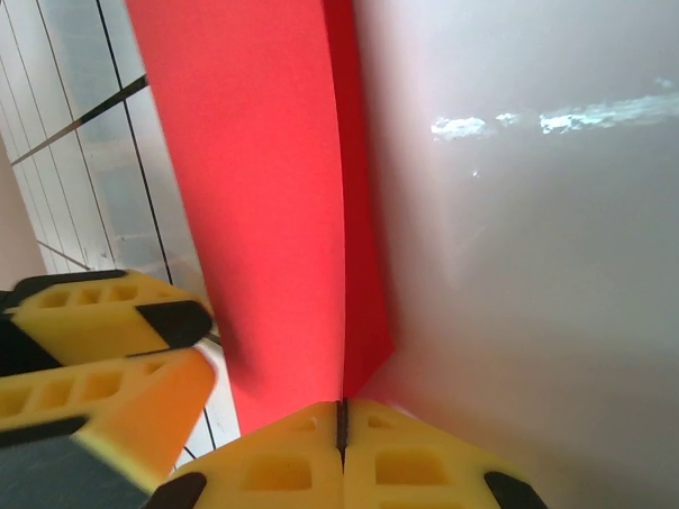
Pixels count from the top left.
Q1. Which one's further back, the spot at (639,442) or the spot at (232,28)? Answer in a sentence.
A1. Between the spot at (639,442) and the spot at (232,28), the greater distance from the camera belongs to the spot at (232,28).

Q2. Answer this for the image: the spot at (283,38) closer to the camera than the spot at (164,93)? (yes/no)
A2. yes

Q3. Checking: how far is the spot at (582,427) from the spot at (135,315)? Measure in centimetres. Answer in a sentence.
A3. Between the spot at (582,427) and the spot at (135,315), the distance is 13.8 centimeters.

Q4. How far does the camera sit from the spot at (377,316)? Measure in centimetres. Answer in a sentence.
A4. From where the picture was taken, the spot at (377,316) is about 9.2 centimeters away.

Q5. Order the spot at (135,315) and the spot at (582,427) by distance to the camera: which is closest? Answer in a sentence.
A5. Of the spot at (135,315) and the spot at (582,427), the one in front from the camera's view is the spot at (582,427).

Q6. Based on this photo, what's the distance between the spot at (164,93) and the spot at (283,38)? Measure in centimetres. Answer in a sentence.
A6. The straight-line distance between the spot at (164,93) and the spot at (283,38) is 6.3 centimeters.

